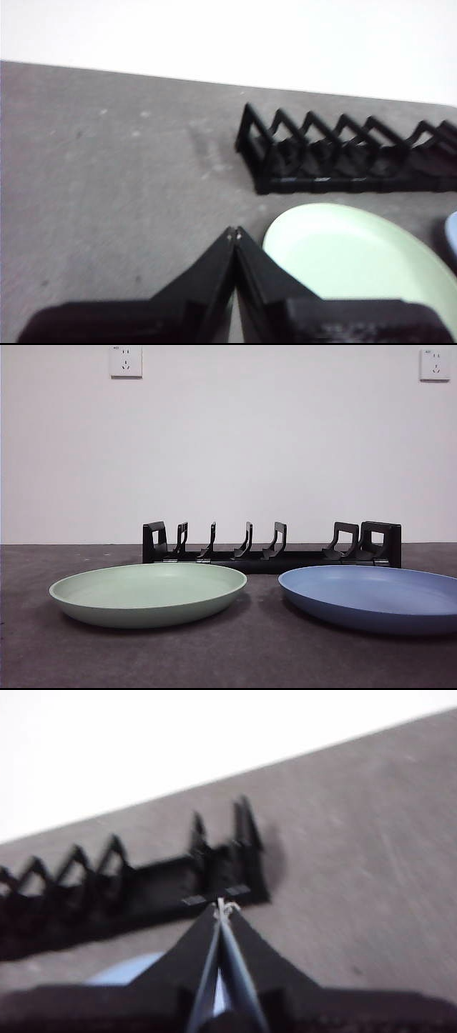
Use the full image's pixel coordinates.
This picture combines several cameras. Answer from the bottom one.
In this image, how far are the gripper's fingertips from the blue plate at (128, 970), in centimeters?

Approx. 28.5 cm

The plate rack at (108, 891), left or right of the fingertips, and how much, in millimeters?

140 mm left

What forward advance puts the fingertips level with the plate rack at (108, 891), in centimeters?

Approx. 29.5 cm

